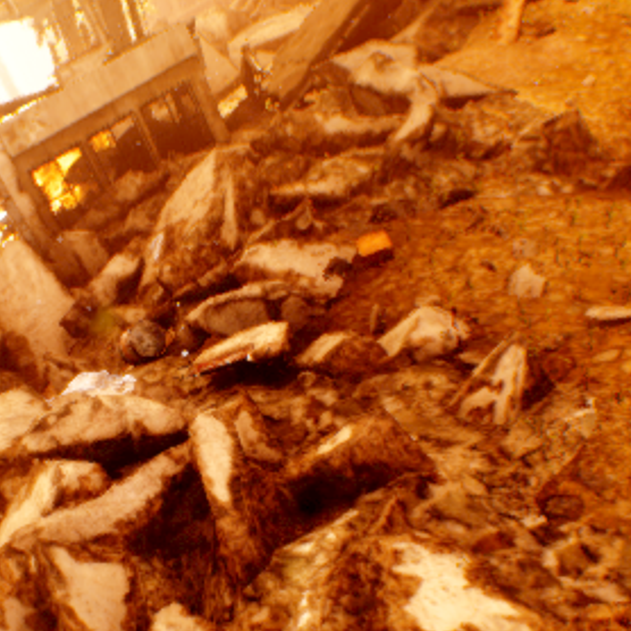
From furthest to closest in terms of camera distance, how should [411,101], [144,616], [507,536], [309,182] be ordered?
1. [411,101]
2. [309,182]
3. [507,536]
4. [144,616]

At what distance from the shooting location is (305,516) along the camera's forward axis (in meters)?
6.05

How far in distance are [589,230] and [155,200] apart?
923 centimetres

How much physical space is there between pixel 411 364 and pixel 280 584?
10.7 ft

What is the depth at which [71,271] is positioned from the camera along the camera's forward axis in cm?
1490

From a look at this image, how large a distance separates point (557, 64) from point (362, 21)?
575 centimetres

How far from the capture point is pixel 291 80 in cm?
1844

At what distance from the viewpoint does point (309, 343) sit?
8.99 meters

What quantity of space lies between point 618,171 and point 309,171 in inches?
174

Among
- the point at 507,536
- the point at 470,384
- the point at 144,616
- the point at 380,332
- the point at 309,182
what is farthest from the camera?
the point at 309,182

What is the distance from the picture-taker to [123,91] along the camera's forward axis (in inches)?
640

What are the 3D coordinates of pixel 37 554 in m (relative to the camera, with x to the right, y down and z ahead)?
(-2.11, 1.82, 5.05)

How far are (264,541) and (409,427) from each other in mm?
1913

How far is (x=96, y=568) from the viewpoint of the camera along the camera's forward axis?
5.25 m

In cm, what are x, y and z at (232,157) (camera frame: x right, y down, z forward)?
(-162, -279, 1376)

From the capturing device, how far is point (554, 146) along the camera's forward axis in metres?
12.6

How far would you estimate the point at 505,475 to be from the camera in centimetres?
605

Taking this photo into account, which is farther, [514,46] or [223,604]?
[514,46]

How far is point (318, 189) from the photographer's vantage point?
11.6m

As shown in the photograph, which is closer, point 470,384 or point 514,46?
point 470,384

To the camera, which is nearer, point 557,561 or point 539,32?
point 557,561

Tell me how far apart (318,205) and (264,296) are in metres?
2.75

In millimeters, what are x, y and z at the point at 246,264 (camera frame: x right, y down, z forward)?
(-1009, -645, 10119)
